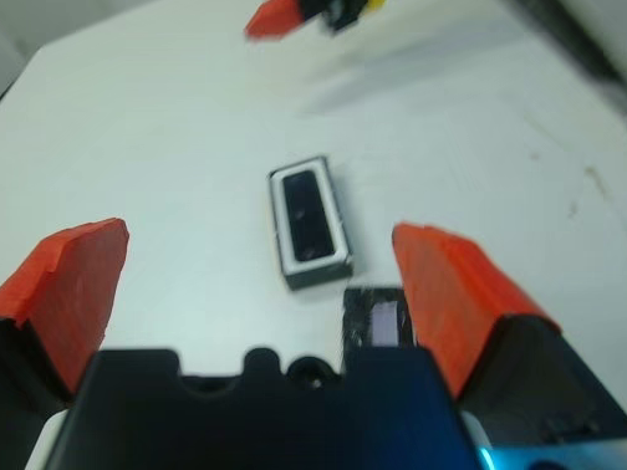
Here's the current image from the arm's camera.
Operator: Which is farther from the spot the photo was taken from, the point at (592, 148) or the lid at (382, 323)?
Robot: point at (592, 148)
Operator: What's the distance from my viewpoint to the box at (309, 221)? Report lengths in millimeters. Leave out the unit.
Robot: 274
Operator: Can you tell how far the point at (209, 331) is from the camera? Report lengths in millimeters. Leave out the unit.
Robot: 265
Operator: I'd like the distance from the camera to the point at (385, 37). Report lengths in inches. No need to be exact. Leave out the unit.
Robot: 18
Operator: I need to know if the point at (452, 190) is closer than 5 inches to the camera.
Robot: no
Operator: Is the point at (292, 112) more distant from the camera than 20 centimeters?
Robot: yes
